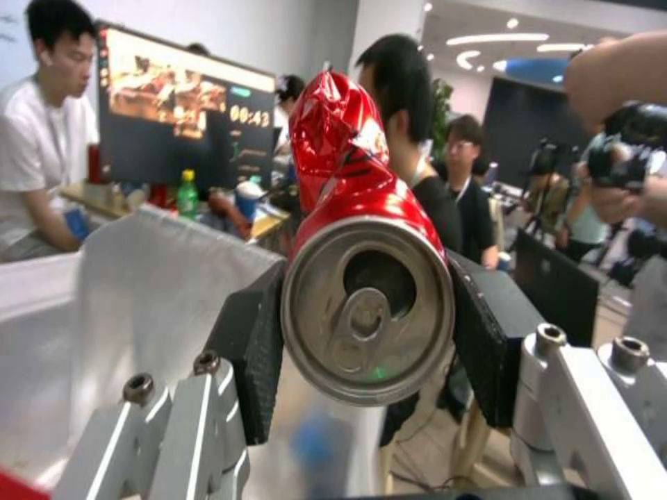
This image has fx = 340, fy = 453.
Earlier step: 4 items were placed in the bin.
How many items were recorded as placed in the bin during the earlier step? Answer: The earlier step recorded 4 items placed in the bin.
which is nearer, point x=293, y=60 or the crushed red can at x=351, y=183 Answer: The crushed red can at x=351, y=183 is closer to the camera.
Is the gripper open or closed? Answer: Closed around a can.
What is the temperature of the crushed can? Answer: Its temperature cannot be determined visually.
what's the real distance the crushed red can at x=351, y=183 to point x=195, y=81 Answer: 1.22m
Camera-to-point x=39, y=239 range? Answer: Point x=39, y=239 sits about 1.34m away.
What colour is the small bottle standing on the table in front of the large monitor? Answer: The bottle is green.
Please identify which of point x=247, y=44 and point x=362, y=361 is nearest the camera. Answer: Point x=362, y=361 is nearer the lens.
